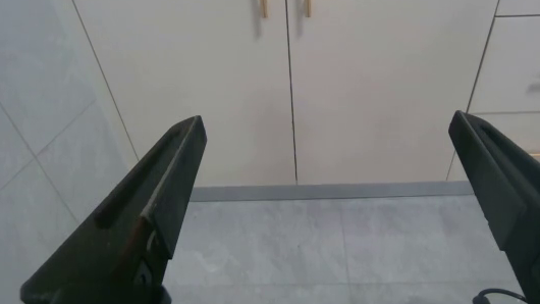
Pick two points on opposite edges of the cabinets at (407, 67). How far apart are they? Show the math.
True size: about 40.2 cm
Edge pixels: (291, 67), (478, 67)
Size in pixels = 478 - 291 = 187 px
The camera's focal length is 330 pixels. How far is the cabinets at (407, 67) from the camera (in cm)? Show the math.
Depth = focal length * true size / size in pixels = 330 * 40.2 / 187 = 70.9 cm
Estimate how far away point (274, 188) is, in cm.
99.1
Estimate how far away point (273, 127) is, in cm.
80.5
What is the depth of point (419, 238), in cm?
90.8
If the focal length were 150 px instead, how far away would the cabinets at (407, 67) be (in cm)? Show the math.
Depth = focal length * true size / size in pixels = 150 * 40.2 / 187 = 32.2 cm
